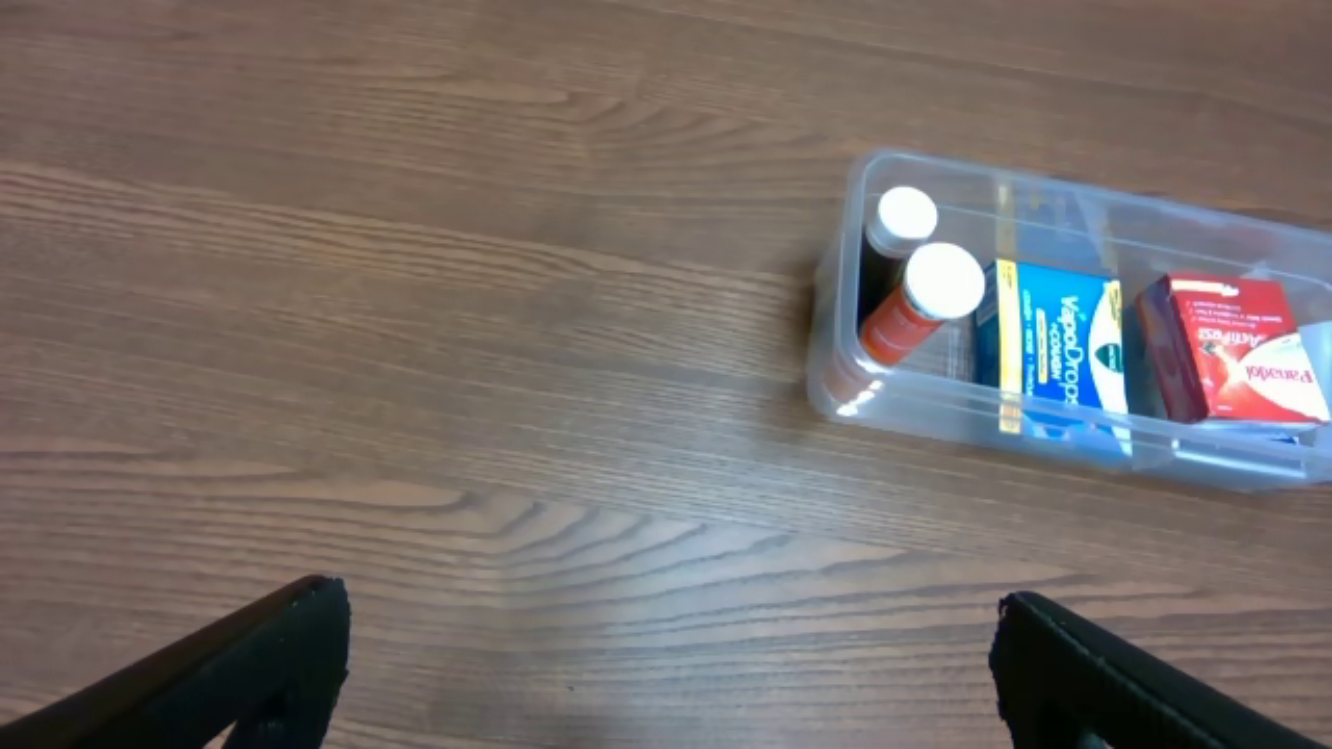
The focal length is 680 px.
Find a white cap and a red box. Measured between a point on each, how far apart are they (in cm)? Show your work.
White cap: at (945, 277), depth ≈ 28.8 cm
Red box: at (1237, 381), depth ≈ 36.0 cm
Offset in the image plane ≈ 19.3 cm
Depth offset = 36.0 − 28.8 = 7.2 cm
Distance = √(offset in the image plane² + depth offset²) = √(19.3² + 7.2²) = 20.6 cm
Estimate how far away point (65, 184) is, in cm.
41.5
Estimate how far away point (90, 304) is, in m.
0.391
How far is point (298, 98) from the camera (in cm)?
45.1
